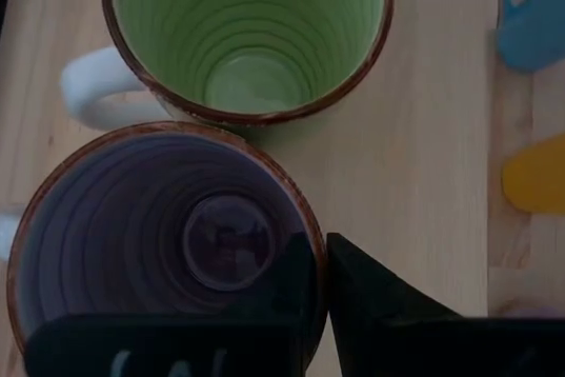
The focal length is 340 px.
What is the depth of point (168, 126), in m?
0.09
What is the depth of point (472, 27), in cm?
22.3
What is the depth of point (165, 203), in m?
0.14
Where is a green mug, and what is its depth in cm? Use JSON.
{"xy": [246, 53], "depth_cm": 18.6}
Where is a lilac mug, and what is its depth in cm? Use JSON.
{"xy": [162, 242], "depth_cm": 14.3}
